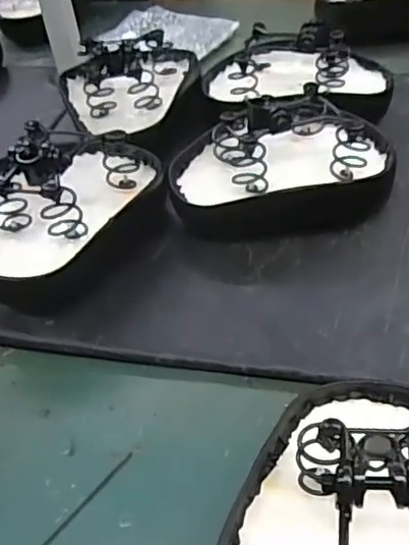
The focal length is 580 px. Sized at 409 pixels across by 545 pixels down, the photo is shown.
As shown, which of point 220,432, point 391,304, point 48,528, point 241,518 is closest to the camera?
point 241,518

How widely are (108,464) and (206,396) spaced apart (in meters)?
0.12

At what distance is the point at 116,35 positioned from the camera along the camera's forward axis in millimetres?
1187

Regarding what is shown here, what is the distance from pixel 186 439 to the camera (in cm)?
53.8

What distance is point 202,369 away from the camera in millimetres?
595

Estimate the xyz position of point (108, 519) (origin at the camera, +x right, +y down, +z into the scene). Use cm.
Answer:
(-8.3, 21.5, 48.5)

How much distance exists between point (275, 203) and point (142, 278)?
18.7cm

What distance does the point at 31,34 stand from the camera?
1.35 metres

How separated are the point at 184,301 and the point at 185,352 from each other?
0.230ft

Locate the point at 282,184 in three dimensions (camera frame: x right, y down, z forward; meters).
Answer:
(0.096, -0.102, 0.722)

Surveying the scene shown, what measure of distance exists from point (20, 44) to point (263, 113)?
846 mm

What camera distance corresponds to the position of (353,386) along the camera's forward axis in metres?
0.50

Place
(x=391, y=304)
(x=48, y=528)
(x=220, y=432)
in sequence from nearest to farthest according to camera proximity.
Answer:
1. (x=48, y=528)
2. (x=220, y=432)
3. (x=391, y=304)

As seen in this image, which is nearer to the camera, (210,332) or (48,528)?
(48,528)

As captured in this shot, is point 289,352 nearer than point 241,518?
No

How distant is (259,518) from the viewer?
409mm

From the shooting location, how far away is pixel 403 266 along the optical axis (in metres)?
0.66

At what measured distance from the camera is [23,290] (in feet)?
2.14

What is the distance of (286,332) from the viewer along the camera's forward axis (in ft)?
2.01

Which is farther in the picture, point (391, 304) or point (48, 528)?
point (391, 304)

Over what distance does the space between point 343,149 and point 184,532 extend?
1.549ft

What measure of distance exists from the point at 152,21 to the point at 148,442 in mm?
950

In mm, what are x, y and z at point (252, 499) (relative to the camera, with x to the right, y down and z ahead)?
(36, 170, 414)
